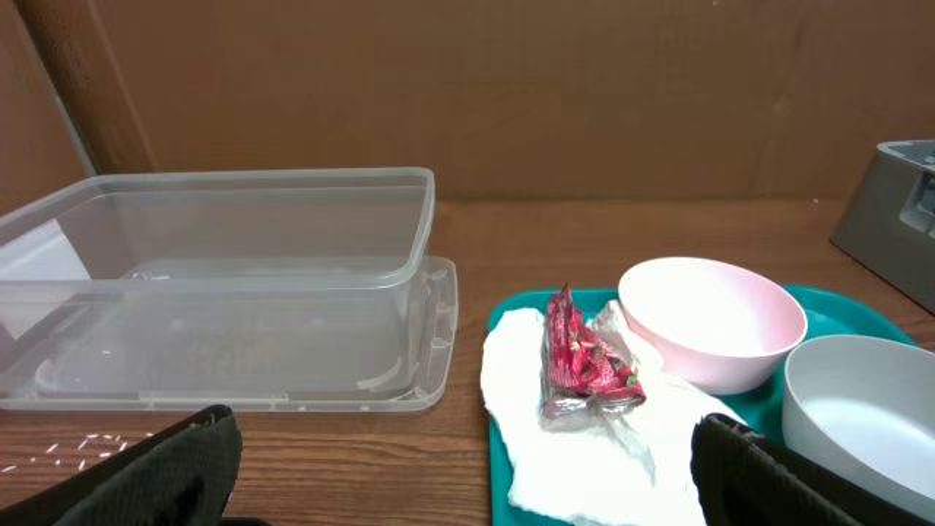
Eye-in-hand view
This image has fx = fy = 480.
(1) Which way — right or left — should the gripper move to line up with the red snack wrapper at (589,380)?
Options: left | right
Solution: right
(2) Does the red snack wrapper at (589,380) need to move down or up in the image so that it reaches the white napkin at (589,479)?
Options: down | up
Solution: down
(3) Quick check: is the white napkin at (589,479) left or right of the hand in the frame?
Options: left | right
Solution: right
